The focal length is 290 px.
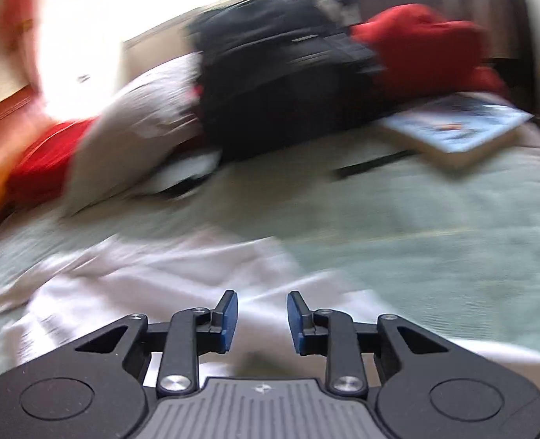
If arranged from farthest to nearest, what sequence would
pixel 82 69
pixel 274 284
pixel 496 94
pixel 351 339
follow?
pixel 82 69 > pixel 496 94 > pixel 274 284 > pixel 351 339

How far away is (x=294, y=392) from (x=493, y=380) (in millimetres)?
49

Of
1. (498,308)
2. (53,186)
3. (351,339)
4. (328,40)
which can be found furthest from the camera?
(53,186)

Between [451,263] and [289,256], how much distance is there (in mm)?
165

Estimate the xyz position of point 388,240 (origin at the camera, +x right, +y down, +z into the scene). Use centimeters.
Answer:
(12.2, 2.0, 28.1)

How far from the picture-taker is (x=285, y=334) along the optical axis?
0.20 m

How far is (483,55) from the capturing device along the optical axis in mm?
466

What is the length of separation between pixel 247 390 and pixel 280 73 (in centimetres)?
43.0

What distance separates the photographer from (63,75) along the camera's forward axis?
148.1 centimetres

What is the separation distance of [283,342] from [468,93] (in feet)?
2.22

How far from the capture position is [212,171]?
0.53 m

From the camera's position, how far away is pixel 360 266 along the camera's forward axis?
10.43 inches

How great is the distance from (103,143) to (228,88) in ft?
1.30

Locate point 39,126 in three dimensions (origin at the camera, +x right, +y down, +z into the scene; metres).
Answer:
(-1.313, -0.550, 1.219)

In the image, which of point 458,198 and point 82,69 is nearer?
point 458,198

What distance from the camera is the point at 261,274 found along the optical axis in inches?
11.43

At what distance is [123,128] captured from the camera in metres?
0.61

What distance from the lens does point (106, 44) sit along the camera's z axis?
1863mm

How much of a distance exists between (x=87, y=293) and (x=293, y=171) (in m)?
0.36

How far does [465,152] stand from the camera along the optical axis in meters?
0.34

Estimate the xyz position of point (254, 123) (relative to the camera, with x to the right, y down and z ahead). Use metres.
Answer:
(-0.025, -0.156, 0.457)

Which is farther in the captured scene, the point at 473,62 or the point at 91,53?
the point at 91,53

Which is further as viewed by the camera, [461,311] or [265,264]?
[265,264]
